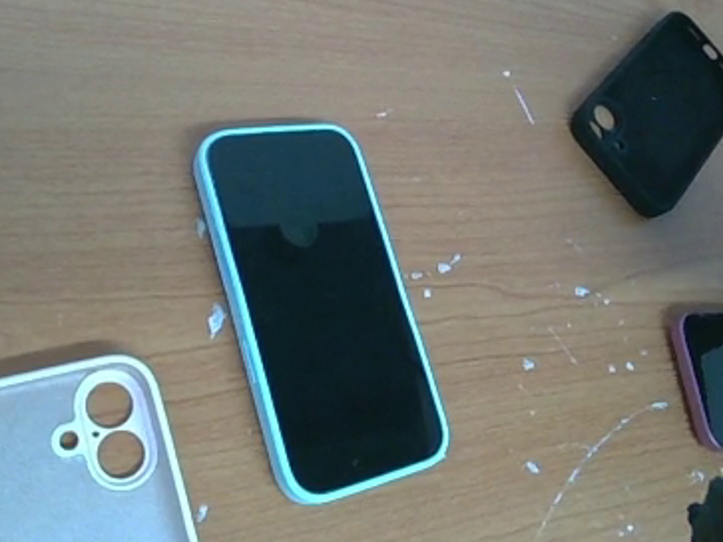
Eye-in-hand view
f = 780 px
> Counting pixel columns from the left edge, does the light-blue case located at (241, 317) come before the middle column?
Yes.
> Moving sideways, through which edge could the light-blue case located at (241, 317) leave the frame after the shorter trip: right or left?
Left.
